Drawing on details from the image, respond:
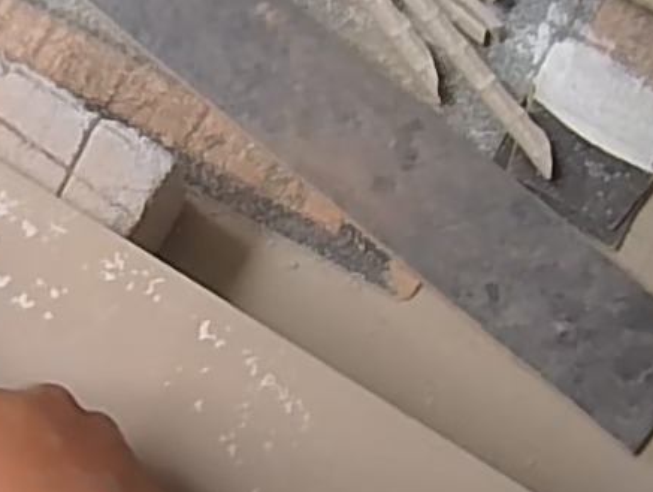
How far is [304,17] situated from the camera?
0.50m

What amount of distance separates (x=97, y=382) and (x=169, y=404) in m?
0.03

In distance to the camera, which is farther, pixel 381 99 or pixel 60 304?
pixel 381 99

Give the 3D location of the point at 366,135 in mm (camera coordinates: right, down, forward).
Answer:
(23, -62, 498)

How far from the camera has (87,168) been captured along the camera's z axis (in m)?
0.43

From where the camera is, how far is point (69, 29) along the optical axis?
0.51 m

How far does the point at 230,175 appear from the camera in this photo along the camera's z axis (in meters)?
0.50

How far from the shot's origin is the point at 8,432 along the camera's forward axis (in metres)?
0.32

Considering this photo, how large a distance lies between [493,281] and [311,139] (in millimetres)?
128

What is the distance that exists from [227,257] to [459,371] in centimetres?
14.2

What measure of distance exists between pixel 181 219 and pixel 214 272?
3.5 cm

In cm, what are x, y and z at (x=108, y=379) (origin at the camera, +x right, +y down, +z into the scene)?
(-9.8, 6.0, 41.4)

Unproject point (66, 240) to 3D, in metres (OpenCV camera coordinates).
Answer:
(-0.119, -0.003, 0.421)

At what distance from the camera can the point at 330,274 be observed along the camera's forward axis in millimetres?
500

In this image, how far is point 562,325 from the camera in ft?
1.60

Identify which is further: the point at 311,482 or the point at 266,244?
the point at 266,244

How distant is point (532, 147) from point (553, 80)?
0.149ft

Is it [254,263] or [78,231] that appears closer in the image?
[78,231]

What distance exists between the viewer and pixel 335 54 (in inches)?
19.70

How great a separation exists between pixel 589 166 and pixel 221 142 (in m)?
0.21

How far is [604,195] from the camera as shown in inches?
19.57
